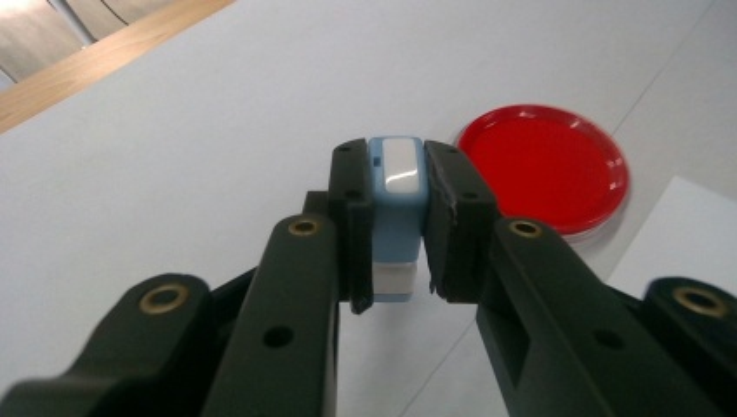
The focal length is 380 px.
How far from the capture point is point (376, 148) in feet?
0.37

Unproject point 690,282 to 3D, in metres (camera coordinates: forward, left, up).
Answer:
(0.065, -0.056, -0.013)

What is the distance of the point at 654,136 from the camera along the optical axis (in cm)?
19.3

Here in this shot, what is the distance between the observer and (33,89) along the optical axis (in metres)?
0.32

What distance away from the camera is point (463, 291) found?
0.09m

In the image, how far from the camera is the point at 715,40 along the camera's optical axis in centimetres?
23.1

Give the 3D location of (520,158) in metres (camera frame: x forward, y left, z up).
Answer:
(0.176, -0.072, 0.023)

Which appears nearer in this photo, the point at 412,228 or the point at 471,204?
the point at 471,204

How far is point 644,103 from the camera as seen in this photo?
207 millimetres

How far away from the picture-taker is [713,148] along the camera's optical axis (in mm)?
185

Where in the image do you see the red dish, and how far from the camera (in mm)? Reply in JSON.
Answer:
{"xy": [543, 165], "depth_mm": 172}

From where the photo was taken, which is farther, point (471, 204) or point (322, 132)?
point (322, 132)

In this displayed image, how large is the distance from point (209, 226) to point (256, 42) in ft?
0.55

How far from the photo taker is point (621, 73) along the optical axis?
0.730ft

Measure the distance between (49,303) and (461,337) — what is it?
18.3cm

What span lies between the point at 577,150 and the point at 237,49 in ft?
0.79

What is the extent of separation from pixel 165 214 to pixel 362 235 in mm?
149

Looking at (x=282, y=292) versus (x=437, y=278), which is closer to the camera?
(x=282, y=292)

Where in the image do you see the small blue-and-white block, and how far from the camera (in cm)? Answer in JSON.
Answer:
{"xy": [397, 185], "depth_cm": 10.3}
